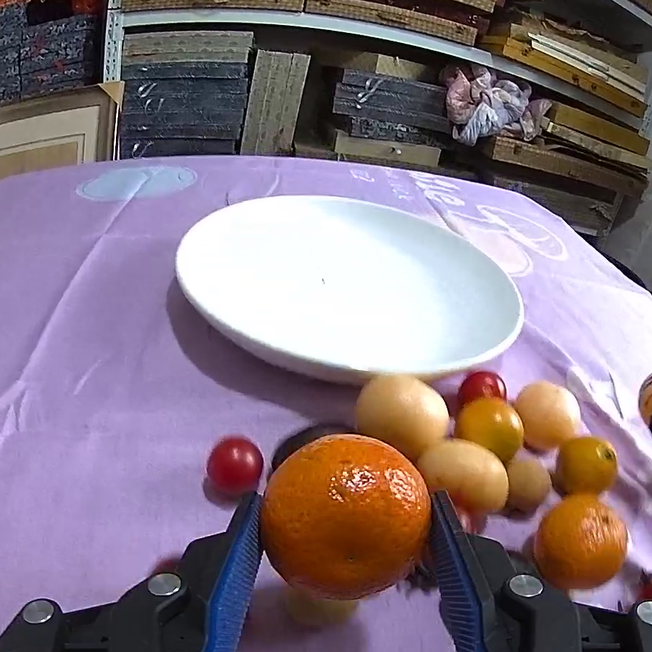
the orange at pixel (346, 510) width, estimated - 4.3 cm
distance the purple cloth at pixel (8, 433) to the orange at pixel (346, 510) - 20.6 cm
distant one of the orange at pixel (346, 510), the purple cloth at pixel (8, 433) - the purple cloth
